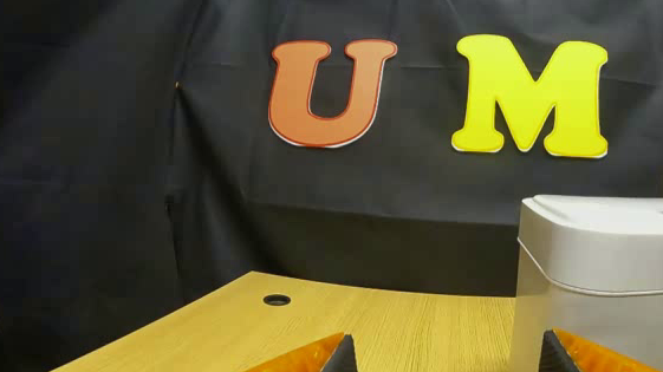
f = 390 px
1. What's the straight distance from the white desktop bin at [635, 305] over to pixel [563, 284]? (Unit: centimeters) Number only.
4.9
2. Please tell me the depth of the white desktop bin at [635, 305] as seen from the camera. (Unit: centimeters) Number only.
15.5
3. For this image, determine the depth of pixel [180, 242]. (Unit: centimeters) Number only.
90.6
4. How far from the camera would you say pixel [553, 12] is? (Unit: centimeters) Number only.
64.6
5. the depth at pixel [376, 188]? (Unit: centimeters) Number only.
78.5
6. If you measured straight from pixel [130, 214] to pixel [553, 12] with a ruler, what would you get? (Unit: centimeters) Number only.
108.8
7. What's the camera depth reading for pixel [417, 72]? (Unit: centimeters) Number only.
76.6
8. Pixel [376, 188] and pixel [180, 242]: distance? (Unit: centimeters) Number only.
52.6
